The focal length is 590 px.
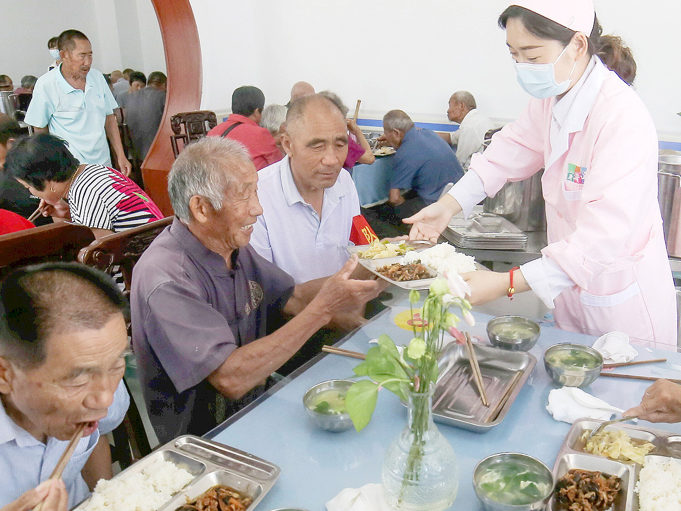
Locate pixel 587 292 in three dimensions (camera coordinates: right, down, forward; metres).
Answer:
(0.85, 0.13, 2.05)

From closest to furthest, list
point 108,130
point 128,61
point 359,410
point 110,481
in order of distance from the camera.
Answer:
point 359,410, point 110,481, point 108,130, point 128,61

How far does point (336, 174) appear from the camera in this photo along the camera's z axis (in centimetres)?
245

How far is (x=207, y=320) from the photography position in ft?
5.60

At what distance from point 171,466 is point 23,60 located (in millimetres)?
13452

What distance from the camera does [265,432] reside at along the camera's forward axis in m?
1.51

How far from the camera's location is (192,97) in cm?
679

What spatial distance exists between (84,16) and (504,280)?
14086mm

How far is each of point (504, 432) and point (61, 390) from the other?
3.40 ft

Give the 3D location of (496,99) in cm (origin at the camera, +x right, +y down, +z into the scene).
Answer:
(164, -164, 618)

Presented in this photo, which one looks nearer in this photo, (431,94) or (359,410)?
(359,410)

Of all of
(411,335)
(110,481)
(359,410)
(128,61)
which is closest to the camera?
(359,410)

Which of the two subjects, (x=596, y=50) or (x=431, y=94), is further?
(x=431, y=94)

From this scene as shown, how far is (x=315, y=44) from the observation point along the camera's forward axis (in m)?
7.15

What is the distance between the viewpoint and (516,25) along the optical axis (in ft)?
6.37

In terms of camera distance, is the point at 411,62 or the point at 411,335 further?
the point at 411,62

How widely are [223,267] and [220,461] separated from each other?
2.32ft

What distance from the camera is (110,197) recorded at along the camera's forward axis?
2.87 m

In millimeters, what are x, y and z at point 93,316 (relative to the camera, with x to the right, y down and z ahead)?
(-480, 119, 1142)

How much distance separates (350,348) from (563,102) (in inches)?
44.5

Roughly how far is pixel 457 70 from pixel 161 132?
330cm

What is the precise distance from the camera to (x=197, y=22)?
6.62m

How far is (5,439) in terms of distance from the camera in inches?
47.6
